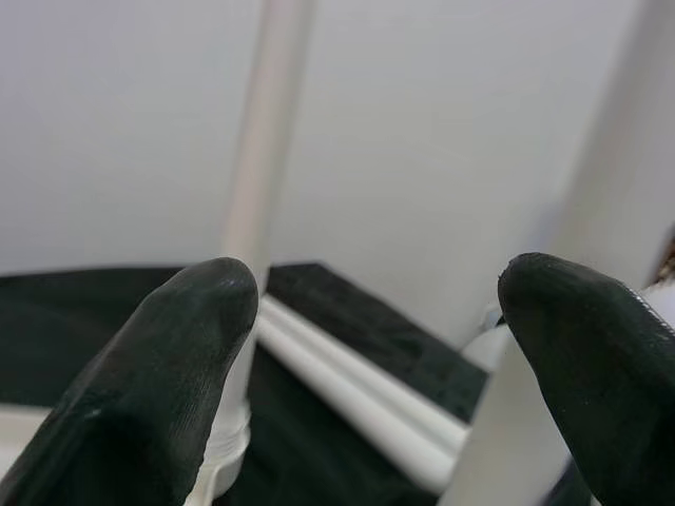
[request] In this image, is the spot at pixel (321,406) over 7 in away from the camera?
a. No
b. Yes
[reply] b.
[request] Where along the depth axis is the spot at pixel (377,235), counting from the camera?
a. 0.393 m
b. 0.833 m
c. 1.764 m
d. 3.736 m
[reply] b.
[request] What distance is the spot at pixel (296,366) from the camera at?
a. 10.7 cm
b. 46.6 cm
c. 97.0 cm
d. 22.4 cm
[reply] b.
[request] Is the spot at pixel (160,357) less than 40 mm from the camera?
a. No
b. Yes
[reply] a.
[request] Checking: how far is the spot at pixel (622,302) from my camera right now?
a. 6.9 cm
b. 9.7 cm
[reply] a.
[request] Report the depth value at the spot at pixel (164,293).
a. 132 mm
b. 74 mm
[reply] b.
